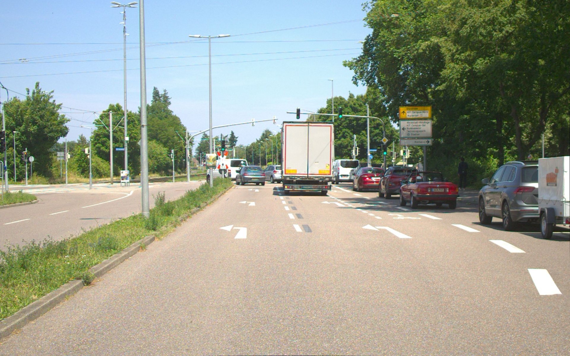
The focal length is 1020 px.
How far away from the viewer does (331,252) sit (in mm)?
17741

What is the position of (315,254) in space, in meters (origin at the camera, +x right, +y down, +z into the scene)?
(0.54, 1.34, 17.02)

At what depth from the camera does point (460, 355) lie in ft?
26.7

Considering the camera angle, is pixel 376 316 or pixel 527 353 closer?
pixel 527 353

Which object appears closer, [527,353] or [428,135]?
[527,353]

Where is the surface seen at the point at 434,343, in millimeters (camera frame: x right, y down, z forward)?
(1293, 1437, 8681)

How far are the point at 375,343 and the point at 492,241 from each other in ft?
39.7

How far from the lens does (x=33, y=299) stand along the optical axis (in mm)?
10873

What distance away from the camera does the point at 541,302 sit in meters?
11.2

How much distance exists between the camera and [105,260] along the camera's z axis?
15.1m

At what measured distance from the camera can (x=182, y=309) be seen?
419 inches

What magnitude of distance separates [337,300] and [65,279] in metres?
3.34

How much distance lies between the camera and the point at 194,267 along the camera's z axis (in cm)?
1505

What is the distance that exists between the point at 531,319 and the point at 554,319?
219mm

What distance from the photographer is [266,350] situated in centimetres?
830

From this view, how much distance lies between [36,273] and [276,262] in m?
4.33

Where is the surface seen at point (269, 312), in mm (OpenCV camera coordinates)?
(-142, 1412, 10456)

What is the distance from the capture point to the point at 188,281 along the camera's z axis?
43.6 ft

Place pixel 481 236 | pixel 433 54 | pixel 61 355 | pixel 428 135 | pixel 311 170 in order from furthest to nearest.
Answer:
pixel 428 135 → pixel 433 54 → pixel 311 170 → pixel 481 236 → pixel 61 355

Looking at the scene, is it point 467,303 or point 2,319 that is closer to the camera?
point 2,319

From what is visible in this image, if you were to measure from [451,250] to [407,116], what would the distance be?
176ft

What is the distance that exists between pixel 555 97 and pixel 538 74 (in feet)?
10.9

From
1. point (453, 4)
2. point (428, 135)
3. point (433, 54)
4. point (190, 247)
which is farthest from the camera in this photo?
point (428, 135)
